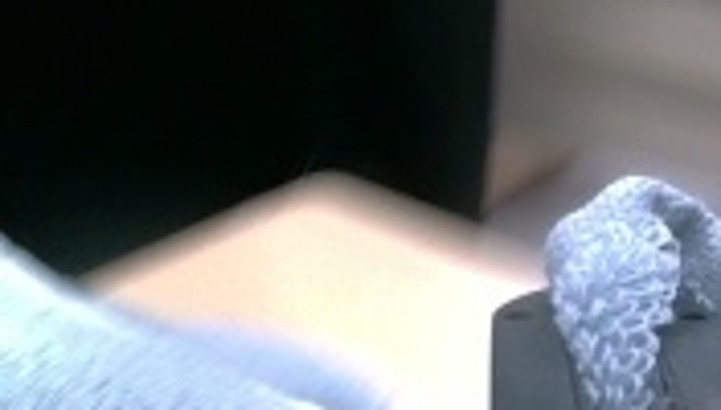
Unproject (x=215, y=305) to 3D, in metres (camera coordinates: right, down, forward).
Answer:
(-0.092, 0.067, 0.602)

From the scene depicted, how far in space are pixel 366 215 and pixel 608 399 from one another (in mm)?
604

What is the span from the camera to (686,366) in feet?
0.294

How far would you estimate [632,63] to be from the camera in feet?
5.126

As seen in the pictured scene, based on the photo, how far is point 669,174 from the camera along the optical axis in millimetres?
1600

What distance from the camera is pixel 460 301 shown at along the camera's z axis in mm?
574

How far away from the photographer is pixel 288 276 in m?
0.624

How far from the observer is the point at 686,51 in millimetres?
1482

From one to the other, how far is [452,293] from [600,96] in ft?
3.768

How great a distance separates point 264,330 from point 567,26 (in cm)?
121.3

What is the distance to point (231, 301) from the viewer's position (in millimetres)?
603

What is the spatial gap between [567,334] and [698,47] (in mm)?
1484

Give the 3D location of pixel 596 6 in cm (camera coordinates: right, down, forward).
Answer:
(41.7, -35.0, 157.1)

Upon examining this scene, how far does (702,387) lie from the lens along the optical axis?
85mm

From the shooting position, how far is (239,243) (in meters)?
0.676

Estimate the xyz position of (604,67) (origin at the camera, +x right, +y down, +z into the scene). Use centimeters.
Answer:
(44.4, -25.0, 160.8)
